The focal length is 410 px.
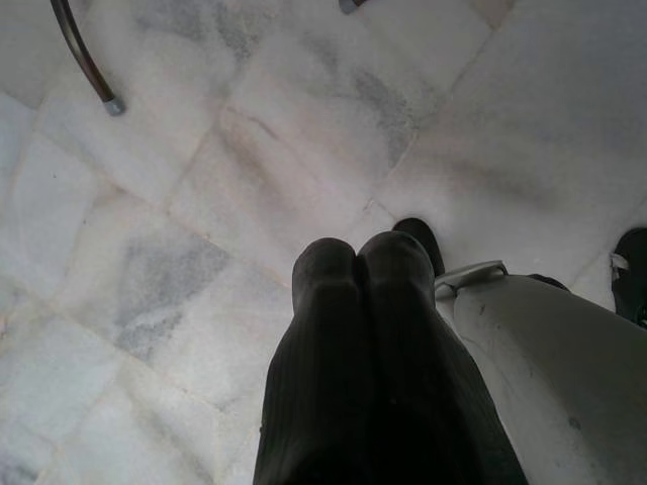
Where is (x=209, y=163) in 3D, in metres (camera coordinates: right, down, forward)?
(-0.183, -0.122, 0.645)

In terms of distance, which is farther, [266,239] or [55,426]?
[55,426]

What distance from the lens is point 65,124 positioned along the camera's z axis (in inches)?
26.33

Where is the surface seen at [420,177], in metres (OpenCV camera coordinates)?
(0.131, -0.094, 0.605)

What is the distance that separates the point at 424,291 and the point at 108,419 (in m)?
0.816

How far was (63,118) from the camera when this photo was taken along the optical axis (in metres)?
0.668

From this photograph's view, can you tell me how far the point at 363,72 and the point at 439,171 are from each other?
0.180 metres

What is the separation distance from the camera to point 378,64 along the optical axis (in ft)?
1.979

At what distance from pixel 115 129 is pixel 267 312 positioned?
37.4cm

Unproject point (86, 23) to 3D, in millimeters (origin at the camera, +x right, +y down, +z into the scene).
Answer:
(-377, -341, 652)

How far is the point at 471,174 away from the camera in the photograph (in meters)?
0.597

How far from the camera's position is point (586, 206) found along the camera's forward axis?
58.3cm

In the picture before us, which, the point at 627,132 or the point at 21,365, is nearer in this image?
the point at 627,132

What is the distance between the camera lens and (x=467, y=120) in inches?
23.34

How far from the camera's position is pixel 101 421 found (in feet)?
2.384

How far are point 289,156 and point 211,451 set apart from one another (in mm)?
505

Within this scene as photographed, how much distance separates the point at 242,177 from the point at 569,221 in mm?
477

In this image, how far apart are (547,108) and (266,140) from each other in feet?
1.311

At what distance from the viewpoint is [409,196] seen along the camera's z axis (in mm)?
609

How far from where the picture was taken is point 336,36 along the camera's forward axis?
0.608m

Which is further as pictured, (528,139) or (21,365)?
(21,365)
